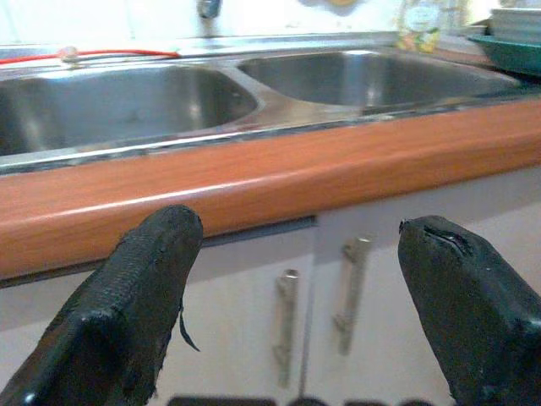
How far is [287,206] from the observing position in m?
0.220

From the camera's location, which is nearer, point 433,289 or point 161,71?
point 433,289

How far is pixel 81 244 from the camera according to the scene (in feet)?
0.606

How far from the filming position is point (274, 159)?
23.4 centimetres

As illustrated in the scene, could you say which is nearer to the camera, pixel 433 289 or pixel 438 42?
pixel 433 289

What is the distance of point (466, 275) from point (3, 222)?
205 millimetres

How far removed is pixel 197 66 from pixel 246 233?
18.12 inches

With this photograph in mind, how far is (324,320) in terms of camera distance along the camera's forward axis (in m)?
0.339

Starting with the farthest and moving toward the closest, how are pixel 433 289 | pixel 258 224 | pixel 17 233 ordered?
pixel 258 224 > pixel 17 233 > pixel 433 289

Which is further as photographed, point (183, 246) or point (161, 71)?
point (161, 71)

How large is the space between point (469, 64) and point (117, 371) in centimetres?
63.7

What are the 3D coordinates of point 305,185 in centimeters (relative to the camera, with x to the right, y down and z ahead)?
(2.1, -1.3, 21.9)

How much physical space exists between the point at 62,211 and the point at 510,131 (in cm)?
34.0

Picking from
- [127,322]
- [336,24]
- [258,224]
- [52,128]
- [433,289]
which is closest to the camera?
[127,322]

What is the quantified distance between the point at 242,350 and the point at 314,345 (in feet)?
0.278

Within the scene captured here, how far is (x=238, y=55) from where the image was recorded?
68.0 cm

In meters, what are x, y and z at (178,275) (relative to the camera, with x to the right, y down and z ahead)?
(-0.023, 0.017, 0.084)

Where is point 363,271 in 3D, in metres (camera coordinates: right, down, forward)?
(0.080, 0.057, 0.302)

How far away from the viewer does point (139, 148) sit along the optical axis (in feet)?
0.784

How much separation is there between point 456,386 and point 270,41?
0.760m

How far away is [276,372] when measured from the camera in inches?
13.74

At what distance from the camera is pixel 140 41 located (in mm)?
644

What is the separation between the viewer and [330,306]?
0.331 metres
